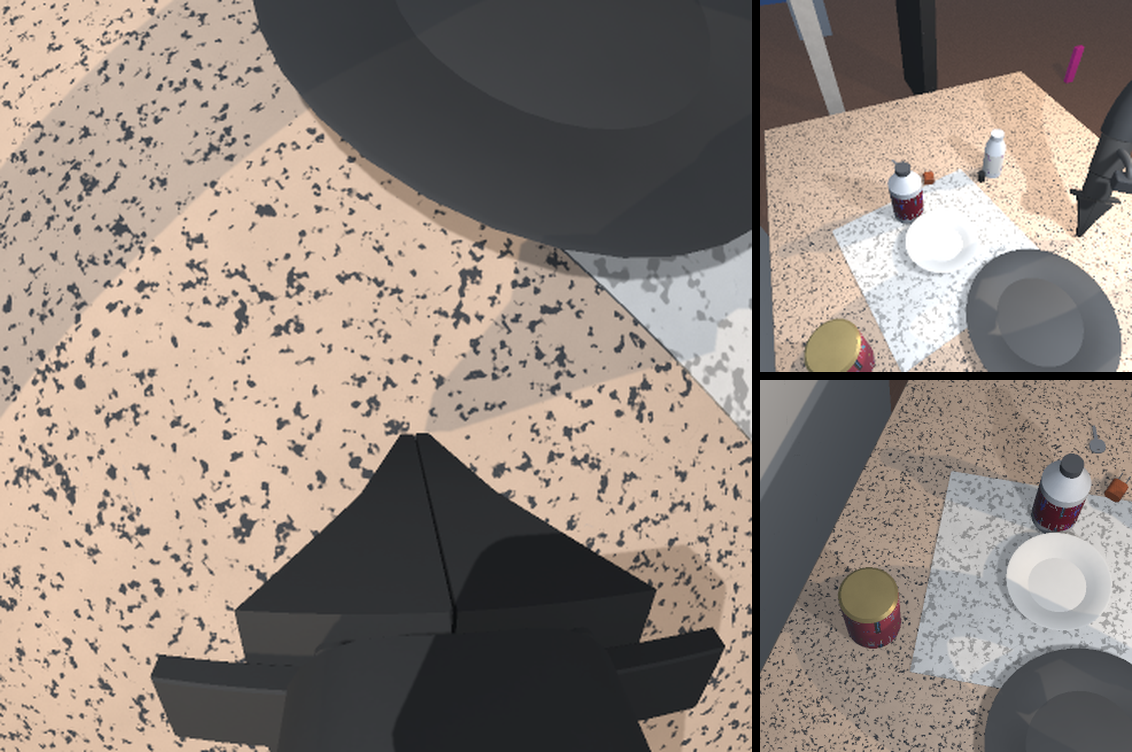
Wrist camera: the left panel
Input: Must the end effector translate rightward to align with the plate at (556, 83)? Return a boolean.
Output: True
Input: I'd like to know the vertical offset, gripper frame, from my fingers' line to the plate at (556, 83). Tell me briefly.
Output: Approximately 11.9 centimeters up.
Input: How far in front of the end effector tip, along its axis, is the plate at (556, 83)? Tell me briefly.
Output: About 5.4 centimeters along the axis.
